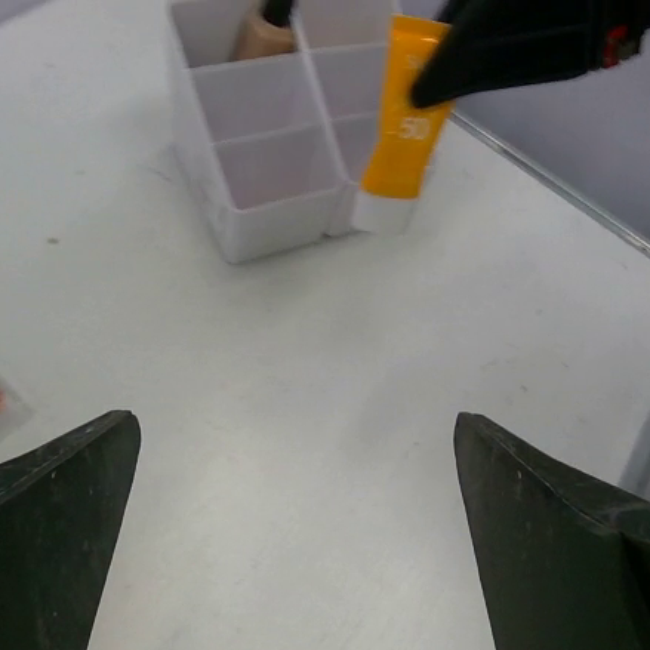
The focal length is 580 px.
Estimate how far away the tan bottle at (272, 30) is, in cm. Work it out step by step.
Actual span ≈ 4.1 cm
Edges: (240, 30), (292, 30)
Apparent span = 292 − 240 = 52 px
Depth = focal length × actual span ÷ apparent span = 580 × 4.1 ÷ 52 = 45.7 cm
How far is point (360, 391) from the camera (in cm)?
46.3
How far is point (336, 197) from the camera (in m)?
0.461
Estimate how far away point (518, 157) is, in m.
0.637
